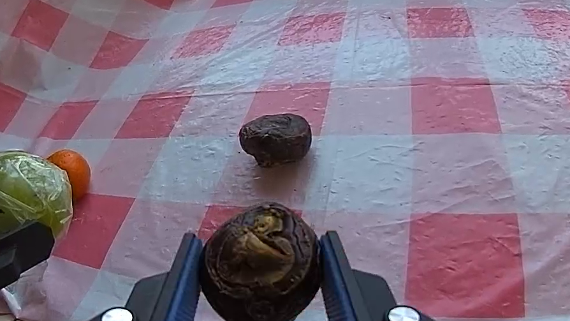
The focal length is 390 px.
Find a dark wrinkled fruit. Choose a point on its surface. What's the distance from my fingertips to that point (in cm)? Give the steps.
Where the fingertips would meet: pixel (265, 256), depth ≈ 12.9 cm
Dark wrinkled fruit: pixel (258, 279), depth ≈ 10.5 cm
Ahead = object depth − fingertip depth = 10.5 − 12.9 = -2.4 cm
Right of the fingertips ≈ -0.2 cm
Down from the fingertips ≈ 0.0 cm
Total distance = √(ahead² + right² + down²) = √((-2.4)² + (-0.2)² + 0.0²) = 2.4 cm
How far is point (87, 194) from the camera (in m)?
0.270
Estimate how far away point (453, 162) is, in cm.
20.0
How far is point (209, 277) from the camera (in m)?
0.111
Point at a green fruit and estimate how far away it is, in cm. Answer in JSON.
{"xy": [10, 187], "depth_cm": 14.3}
